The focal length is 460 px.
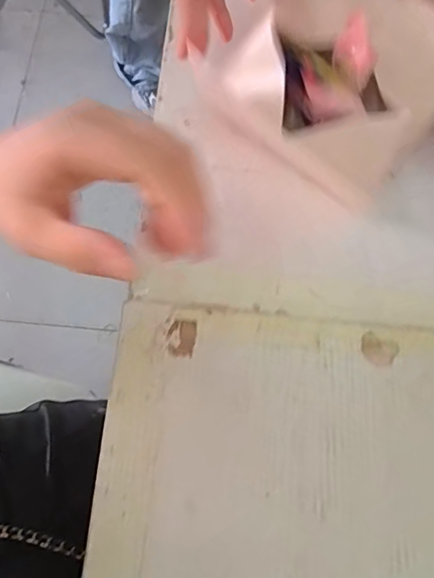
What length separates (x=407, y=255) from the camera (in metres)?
0.359

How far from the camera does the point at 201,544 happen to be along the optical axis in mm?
289

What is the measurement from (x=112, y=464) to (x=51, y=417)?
24.8 centimetres

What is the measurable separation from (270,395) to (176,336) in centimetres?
7.6

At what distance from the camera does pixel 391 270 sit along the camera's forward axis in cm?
35.4

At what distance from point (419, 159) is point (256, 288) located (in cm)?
17.3

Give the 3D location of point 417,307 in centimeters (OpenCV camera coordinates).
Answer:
(14.8, 1.4, 34.6)

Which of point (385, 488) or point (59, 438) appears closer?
point (385, 488)

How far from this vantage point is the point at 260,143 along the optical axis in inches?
14.38

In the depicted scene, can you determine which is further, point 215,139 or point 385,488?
point 215,139

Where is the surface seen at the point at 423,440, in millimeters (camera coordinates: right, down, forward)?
(138, 101, 316)

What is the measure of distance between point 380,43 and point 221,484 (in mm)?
332

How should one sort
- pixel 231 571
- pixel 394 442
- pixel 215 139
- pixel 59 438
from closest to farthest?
pixel 231 571
pixel 394 442
pixel 215 139
pixel 59 438

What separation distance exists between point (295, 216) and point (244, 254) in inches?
2.00

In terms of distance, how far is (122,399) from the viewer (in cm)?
31.0

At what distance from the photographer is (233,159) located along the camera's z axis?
1.213 ft

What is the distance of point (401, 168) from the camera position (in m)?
0.374

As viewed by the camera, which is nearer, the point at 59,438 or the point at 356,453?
the point at 356,453

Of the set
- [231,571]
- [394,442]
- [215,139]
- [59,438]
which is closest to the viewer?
[231,571]

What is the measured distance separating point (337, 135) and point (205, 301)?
147 mm

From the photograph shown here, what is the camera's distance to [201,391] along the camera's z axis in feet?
1.033

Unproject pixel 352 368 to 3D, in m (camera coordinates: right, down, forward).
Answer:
(0.094, 0.055, 0.326)

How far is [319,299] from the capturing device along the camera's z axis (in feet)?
1.122
